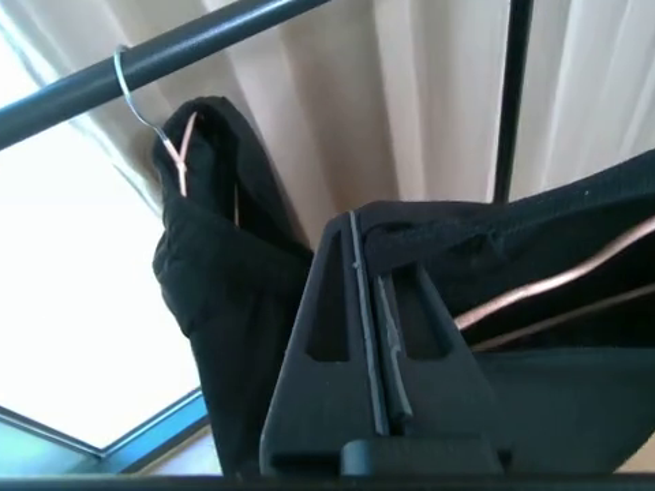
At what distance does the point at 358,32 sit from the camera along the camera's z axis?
61.4cm

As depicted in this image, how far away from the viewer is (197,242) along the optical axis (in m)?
0.318

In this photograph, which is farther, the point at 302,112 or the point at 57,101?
the point at 302,112

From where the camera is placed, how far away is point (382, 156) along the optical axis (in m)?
0.809

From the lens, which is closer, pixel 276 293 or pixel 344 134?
pixel 276 293

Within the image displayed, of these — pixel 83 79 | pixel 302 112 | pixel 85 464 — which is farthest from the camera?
pixel 85 464

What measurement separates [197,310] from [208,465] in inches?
47.27

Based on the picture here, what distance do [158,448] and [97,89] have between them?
1293mm

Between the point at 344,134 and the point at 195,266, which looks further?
the point at 344,134

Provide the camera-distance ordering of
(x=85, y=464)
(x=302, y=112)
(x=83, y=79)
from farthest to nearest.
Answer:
(x=85, y=464)
(x=302, y=112)
(x=83, y=79)

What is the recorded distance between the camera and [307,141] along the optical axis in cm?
71.4

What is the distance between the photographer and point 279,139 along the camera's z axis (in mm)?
678

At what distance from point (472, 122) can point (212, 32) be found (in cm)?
64.1

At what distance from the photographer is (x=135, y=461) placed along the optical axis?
52.07 inches

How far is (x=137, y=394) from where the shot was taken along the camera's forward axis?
1165 mm

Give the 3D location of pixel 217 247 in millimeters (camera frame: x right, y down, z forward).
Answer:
(-80, 1, 323)

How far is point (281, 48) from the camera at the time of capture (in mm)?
588

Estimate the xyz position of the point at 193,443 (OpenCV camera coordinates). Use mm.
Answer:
(-420, 620, 1365)

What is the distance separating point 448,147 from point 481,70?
0.165 metres

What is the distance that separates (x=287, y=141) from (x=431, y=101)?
10.72 inches

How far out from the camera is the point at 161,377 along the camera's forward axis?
1.166 meters

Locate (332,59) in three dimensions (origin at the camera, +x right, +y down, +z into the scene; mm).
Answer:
(7, -265, 624)

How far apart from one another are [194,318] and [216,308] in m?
0.017
